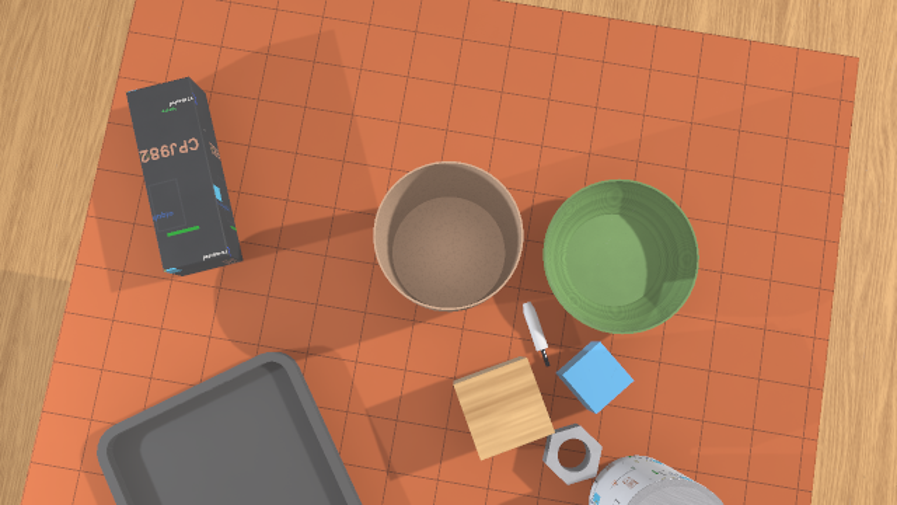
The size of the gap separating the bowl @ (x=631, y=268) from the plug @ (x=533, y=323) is 2.6 centimetres.
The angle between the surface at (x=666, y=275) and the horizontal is 47°.
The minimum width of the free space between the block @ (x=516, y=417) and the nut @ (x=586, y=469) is 0.6 centimetres.
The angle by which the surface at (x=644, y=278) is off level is 0°.
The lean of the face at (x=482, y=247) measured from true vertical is 90°.
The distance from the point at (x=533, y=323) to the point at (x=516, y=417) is 8.4 centimetres.
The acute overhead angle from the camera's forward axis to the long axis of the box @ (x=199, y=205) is 13°.
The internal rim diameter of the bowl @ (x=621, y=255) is 11.4 centimetres.
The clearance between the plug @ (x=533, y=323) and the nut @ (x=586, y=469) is 4.8 centimetres.
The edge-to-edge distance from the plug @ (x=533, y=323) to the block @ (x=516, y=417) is 1.3 centimetres.
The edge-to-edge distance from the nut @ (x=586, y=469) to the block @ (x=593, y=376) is 1.4 centimetres.
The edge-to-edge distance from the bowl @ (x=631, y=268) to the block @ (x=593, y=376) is 0.8 centimetres.
